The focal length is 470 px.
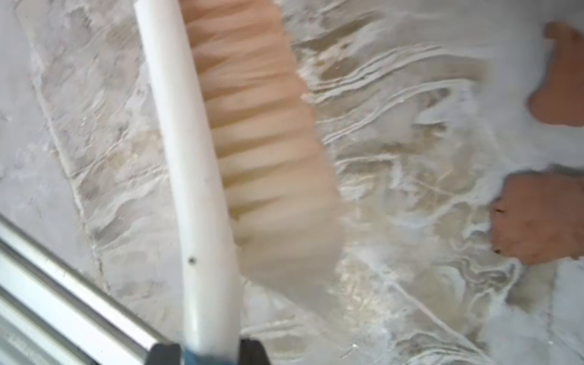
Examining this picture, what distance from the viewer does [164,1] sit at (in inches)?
3.48

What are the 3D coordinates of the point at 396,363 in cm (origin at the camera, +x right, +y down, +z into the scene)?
(5.2, 8.7, 28.5)

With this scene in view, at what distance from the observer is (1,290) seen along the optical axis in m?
0.32

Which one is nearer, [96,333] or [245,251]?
[245,251]

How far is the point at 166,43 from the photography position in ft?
0.28

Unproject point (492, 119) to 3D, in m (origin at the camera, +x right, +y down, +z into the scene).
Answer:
(0.095, -0.031, 0.247)

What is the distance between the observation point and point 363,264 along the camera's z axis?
0.900 ft

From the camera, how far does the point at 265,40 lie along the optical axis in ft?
0.34

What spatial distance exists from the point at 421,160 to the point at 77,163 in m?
0.20

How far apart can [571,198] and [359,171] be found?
95 mm

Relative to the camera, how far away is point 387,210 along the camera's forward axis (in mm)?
265

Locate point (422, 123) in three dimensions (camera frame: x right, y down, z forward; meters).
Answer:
(0.064, -0.030, 0.252)

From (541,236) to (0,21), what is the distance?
0.33 metres

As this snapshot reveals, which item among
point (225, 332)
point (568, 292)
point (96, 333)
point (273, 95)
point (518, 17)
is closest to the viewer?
point (225, 332)

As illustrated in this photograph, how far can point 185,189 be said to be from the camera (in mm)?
82

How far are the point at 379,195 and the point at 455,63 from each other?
73 mm

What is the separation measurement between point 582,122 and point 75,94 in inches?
10.69

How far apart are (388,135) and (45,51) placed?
213 mm

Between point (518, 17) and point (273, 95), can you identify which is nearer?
point (273, 95)

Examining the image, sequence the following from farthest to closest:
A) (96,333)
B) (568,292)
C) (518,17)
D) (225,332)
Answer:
(96,333) → (568,292) → (518,17) → (225,332)

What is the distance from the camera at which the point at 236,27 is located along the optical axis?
102mm

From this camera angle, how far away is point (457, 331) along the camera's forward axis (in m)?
0.28
